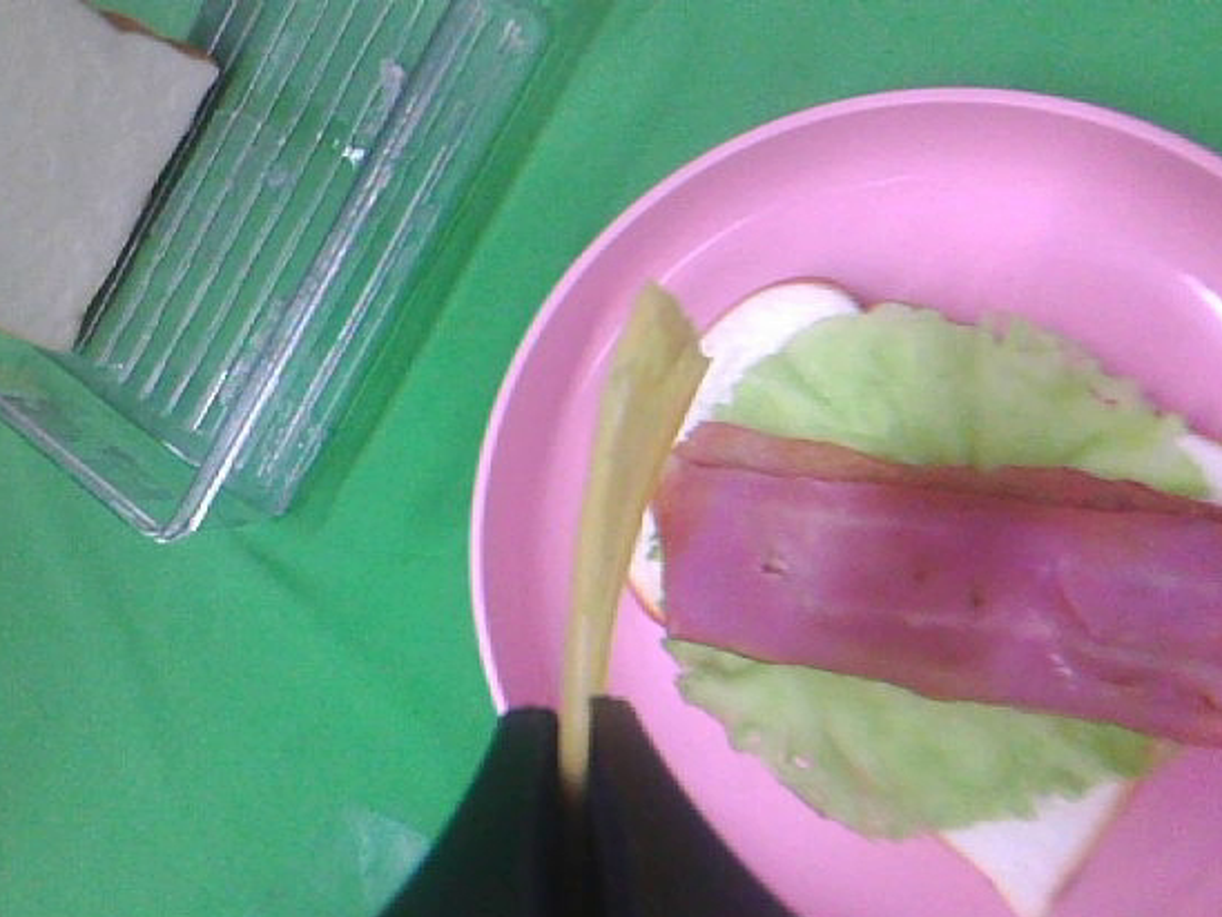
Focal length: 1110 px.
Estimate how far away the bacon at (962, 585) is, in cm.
23.9
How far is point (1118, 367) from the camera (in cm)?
25.7
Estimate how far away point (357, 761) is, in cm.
32.7
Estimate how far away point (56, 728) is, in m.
0.37
